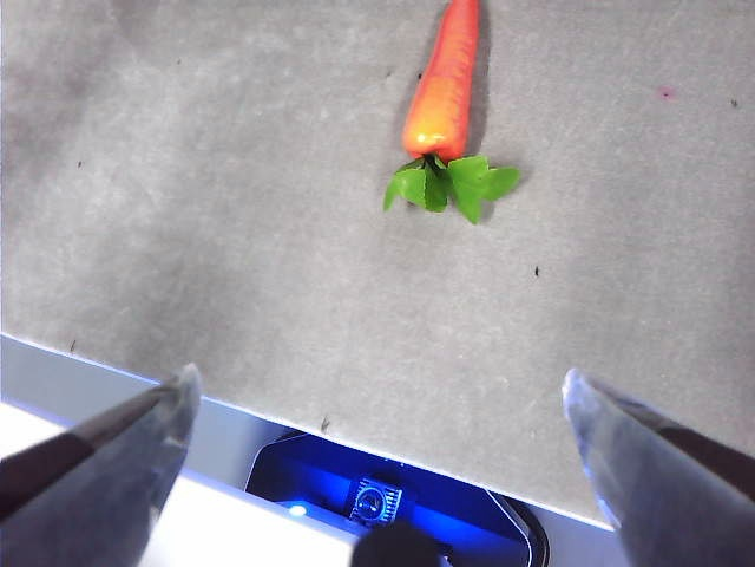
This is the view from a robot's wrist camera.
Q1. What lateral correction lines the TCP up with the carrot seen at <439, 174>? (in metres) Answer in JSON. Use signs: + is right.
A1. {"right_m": 0.032}

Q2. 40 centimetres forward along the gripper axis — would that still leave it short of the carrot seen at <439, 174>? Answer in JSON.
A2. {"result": false}

